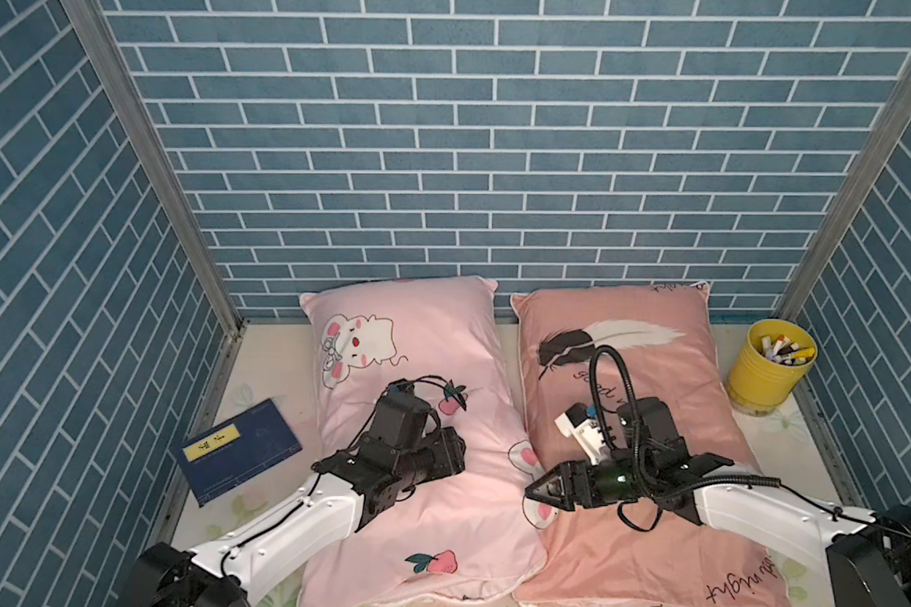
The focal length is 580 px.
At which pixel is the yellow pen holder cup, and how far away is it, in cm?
(771, 359), 99.4 cm
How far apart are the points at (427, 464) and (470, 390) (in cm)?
22.9
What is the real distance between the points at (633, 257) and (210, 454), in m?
0.874
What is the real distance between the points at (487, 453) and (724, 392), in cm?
48.7
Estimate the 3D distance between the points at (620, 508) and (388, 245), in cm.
67.0
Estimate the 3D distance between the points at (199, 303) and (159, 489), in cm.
37.2
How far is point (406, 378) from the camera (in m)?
0.813
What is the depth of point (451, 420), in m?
0.930
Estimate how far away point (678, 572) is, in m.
0.874
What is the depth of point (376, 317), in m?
1.047
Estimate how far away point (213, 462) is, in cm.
100.6
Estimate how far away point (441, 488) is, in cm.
84.2
